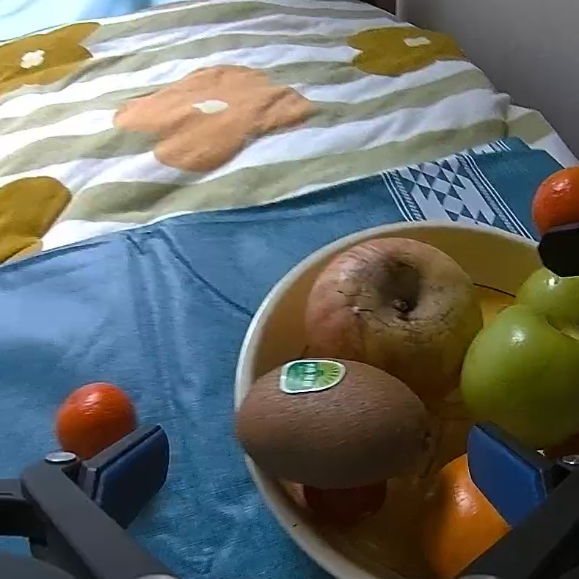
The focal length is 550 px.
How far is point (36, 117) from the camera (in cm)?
77.0
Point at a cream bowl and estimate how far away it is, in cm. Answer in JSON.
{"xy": [255, 328], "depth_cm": 23.3}
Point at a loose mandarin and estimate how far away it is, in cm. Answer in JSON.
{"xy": [95, 420], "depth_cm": 20.8}
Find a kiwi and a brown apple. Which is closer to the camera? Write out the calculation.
Kiwi: pixel (332, 423), depth: about 16.5 cm
Brown apple: pixel (390, 302), depth: about 20.7 cm
Compare the depths: 16.5 < 20.7
Answer: kiwi
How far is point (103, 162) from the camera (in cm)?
68.7
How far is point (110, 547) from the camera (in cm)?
7.0
